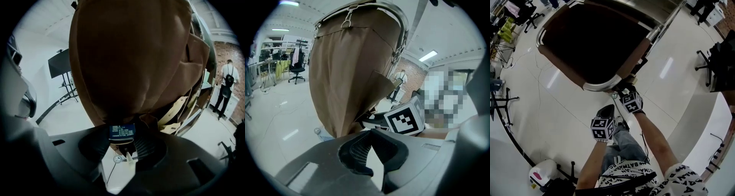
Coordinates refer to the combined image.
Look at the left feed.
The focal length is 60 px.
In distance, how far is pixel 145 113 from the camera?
12.6 cm

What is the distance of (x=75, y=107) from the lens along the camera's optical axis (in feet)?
4.369

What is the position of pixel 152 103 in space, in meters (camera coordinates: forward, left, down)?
(0.103, -0.055, 0.012)

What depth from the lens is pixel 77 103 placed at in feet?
4.943

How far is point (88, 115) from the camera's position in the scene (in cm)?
12.2

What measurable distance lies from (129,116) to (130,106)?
0.034 meters

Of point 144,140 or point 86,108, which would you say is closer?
point 144,140

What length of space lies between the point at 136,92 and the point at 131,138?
0.071 meters

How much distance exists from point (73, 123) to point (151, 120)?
4.643ft

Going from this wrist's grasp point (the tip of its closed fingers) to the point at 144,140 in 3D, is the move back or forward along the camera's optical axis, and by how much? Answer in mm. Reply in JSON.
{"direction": "back", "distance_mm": 43}

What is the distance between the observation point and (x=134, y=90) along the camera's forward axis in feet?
0.234

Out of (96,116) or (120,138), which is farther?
(96,116)

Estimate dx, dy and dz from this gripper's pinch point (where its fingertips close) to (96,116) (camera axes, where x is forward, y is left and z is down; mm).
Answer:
(12, 53, -11)

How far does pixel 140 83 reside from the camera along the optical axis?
6.5 centimetres

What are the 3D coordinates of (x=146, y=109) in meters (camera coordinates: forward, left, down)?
(0.120, -0.052, 0.026)

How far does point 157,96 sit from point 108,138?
0.109 meters

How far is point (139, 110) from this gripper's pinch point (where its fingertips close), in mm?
49

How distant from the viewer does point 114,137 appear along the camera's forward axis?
0.253 ft

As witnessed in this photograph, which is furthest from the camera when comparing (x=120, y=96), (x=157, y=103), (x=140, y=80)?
(x=157, y=103)

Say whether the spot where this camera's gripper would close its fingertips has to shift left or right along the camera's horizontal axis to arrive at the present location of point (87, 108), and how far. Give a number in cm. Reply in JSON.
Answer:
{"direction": "left", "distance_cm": 7.0}

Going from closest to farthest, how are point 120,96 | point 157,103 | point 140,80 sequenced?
point 140,80
point 120,96
point 157,103

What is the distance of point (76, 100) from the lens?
156.9cm

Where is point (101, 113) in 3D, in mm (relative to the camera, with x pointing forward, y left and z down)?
(100, 41, 29)

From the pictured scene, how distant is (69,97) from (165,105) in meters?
2.684

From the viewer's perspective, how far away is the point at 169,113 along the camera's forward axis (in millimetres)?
131

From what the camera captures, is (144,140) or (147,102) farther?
(147,102)

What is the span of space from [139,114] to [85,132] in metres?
0.102
